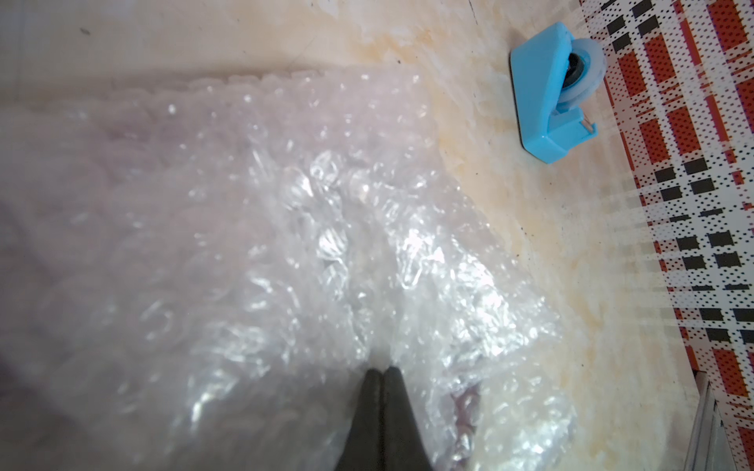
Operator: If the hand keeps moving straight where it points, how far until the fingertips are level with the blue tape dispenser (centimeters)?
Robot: 17.2
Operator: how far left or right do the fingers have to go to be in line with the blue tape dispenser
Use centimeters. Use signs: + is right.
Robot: +13.5
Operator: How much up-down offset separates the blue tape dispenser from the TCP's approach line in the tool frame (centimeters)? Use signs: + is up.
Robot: +8.2
